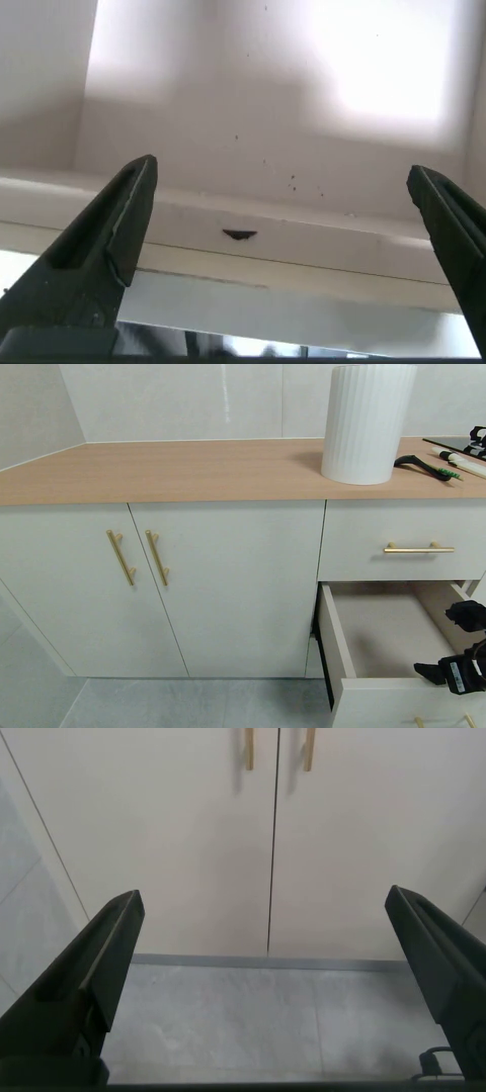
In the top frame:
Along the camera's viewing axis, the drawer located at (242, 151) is 29.0 cm out.
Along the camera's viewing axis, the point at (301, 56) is 28.4 cm out.
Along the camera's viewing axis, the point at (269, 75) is 28.7 cm out.
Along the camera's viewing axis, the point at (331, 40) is 28.2 cm out.
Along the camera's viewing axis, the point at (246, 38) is 28.6 cm out.
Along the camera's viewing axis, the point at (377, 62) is 28.0 cm out.
